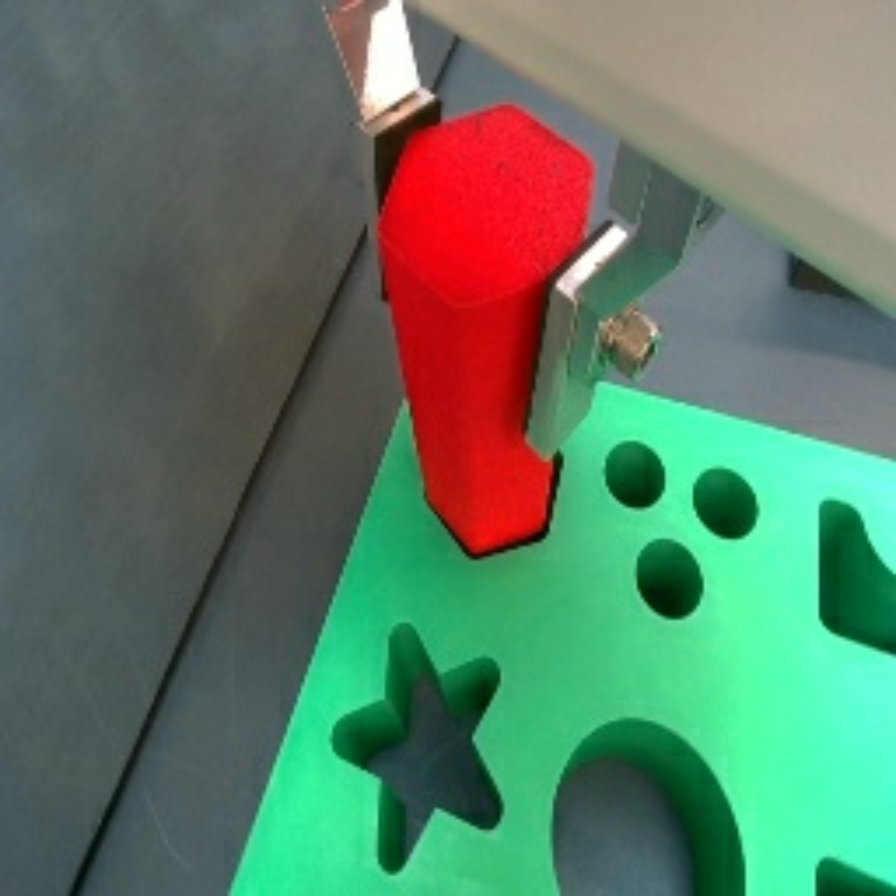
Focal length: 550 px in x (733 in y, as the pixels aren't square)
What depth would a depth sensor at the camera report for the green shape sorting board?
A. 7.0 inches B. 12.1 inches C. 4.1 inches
A
